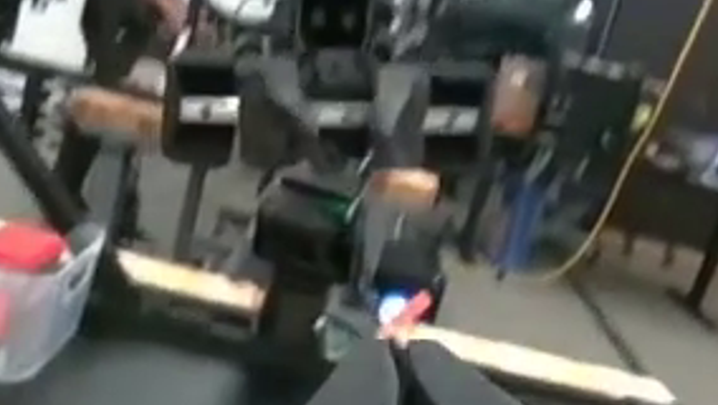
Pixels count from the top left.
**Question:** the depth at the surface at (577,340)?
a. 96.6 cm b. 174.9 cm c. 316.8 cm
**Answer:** c.

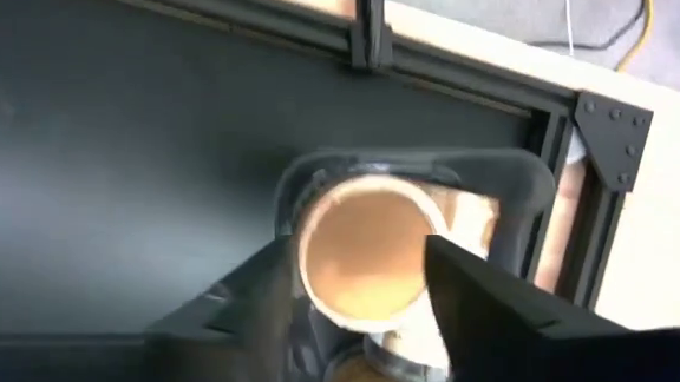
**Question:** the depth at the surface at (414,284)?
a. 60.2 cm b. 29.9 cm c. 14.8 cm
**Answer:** c.

